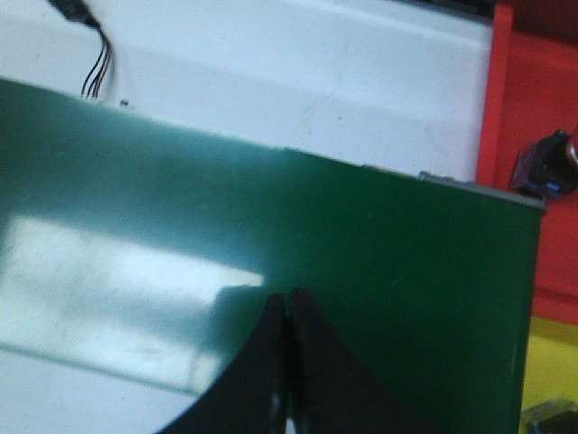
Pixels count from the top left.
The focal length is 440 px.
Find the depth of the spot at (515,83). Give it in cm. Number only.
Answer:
35.4
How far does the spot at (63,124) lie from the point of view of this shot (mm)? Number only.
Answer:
252
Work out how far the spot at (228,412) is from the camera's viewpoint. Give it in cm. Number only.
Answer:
6.5
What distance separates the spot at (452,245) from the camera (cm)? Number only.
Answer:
25.3
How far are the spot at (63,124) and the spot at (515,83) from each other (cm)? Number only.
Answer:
32.6
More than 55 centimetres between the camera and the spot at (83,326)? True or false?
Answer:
False
